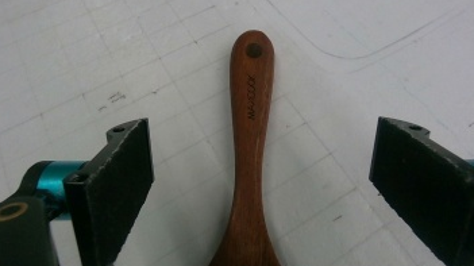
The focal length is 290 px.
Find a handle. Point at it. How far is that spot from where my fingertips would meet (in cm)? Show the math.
Where the fingertips would meet: at (254, 140), depth ≈ 11.2 cm
Handle: at (251, 53), depth ≈ 15.7 cm
Forward = object depth − fingertip depth = 15.7 − 11.2 = 4.5 cm
Right of the fingertips ≈ 0.2 cm
Down from the fingertips ≈ -4.4 cm
Total distance = √(forward² + right² + down²) = √(4.5² + 0.2² + (-4.4)²) = 6.3 cm
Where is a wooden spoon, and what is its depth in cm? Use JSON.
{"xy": [246, 265], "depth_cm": 11.7}
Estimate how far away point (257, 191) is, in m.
0.129
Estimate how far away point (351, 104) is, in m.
0.155
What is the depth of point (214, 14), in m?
0.185
